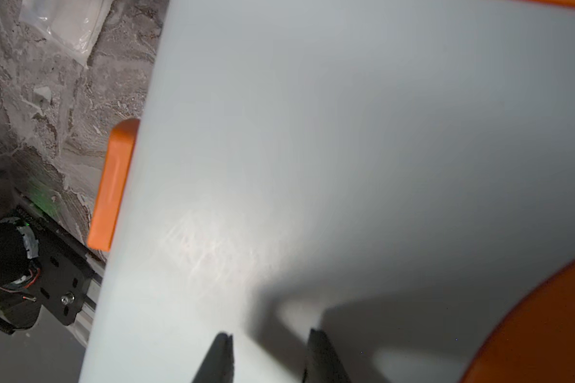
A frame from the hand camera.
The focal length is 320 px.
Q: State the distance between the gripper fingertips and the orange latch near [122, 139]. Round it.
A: ~0.09 m
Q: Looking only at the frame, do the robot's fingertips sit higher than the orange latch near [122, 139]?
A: no
